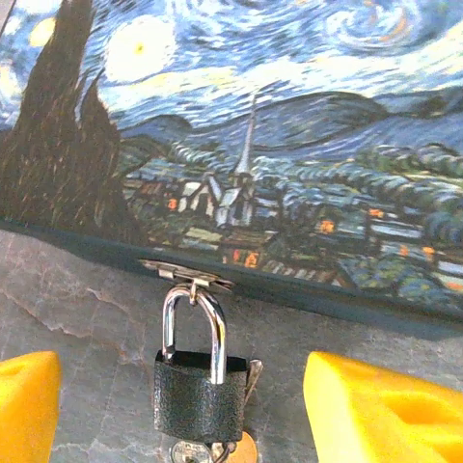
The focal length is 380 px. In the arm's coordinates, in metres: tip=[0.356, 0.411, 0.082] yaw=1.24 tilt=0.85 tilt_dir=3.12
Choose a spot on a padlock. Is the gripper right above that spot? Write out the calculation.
Padlock: at (199, 407)
Where the gripper would land: (209, 369)
Offset right in the picture ≈ -0.004 m
Offset up in the picture ≈ -0.011 m
Picture right, in the arm's axes = (cos(yaw), sin(yaw)) = (cos(1.24), sin(1.24)) = (0.325, 0.946)
Picture up, in the arm's axes = (-sin(yaw), cos(yaw)) = (-0.946, 0.325)
Move = offset right · picture right + offset up · picture up = -0.004 · (0.325, 0.946) + (-0.011) · (-0.946, 0.325) = (0.009, -0.007) m
New position = tip + move = (0.356, 0.411) + (0.009, -0.007) = (0.365, 0.404) m
Length of the move = √(0.009² + (-0.007)²) = 0.011 m
Lined up (within 0.02 m)? 0.011 < 0.02, so yes
